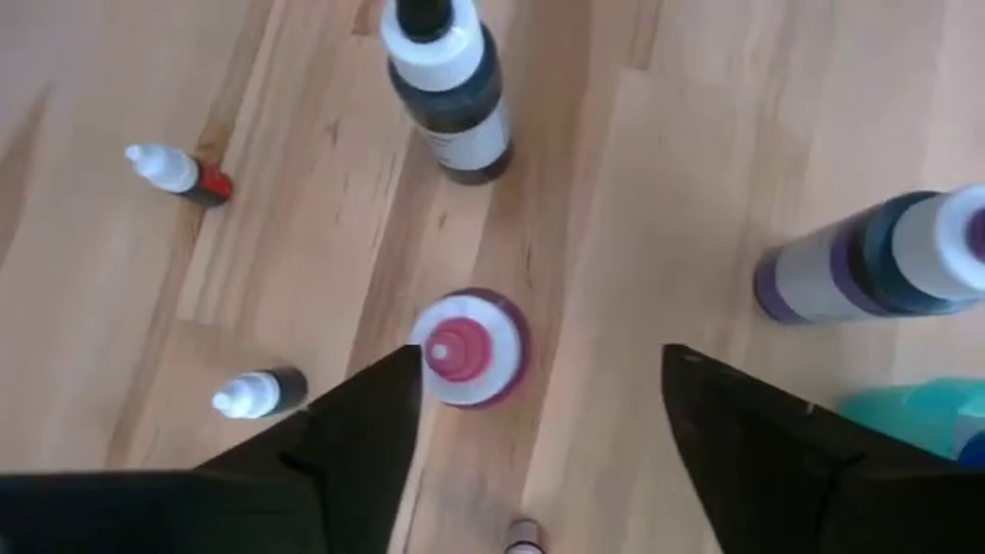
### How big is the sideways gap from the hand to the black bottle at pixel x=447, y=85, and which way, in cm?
2.6 left

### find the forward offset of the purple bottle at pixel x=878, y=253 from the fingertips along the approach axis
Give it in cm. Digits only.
3.3

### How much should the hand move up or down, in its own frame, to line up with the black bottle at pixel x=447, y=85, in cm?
5.8 up

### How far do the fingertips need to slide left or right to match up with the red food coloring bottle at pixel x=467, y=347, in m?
0.018 left

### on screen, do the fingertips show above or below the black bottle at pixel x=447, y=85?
Below

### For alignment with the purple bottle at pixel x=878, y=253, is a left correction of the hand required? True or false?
False

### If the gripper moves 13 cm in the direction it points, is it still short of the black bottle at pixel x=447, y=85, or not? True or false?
False

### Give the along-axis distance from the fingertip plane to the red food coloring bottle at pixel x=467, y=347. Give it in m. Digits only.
0.010

